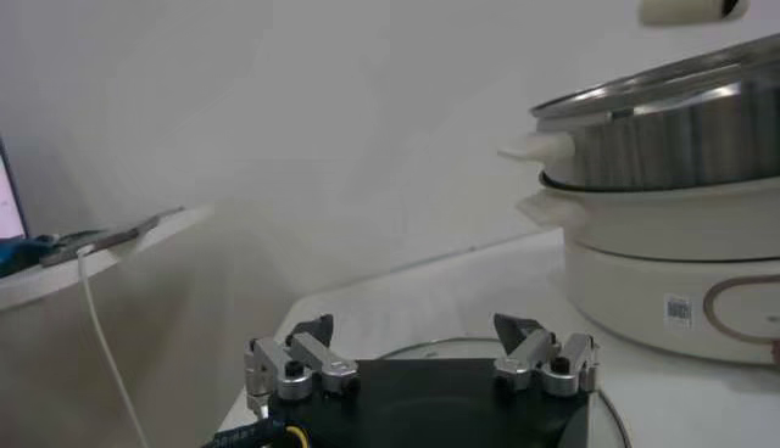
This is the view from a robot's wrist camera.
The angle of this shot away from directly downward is 77 degrees.
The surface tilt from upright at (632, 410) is 90 degrees.
